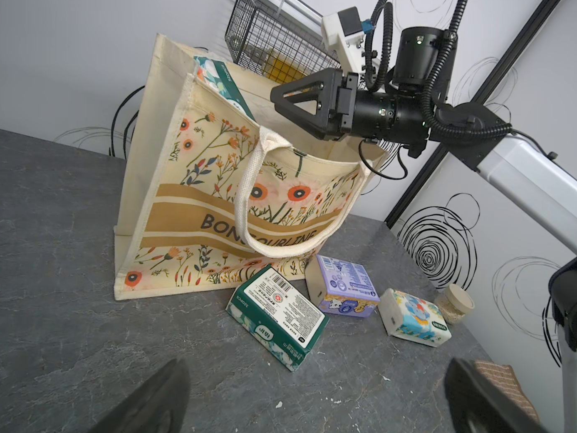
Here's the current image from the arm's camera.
<question>Am I to the right of the canvas bag @ (189, 200), meaning I should slide left?</question>
<answer>Yes.</answer>
<question>Need depth of the canvas bag @ (189, 200) from the camera. (in cm)</question>
<answer>35.8 centimeters.</answer>
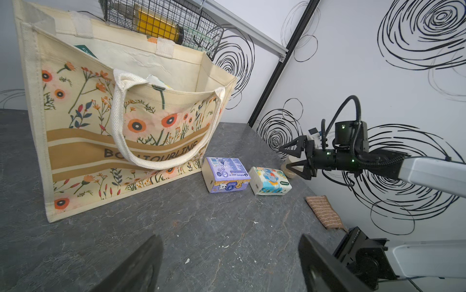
<question>Am I to the right of the canvas bag @ (76, 152), meaning I should slide left?</question>
<answer>Yes.</answer>
<question>Need depth of the canvas bag @ (76, 152) from the camera. (in cm)</question>
<answer>26.7 centimeters.</answer>
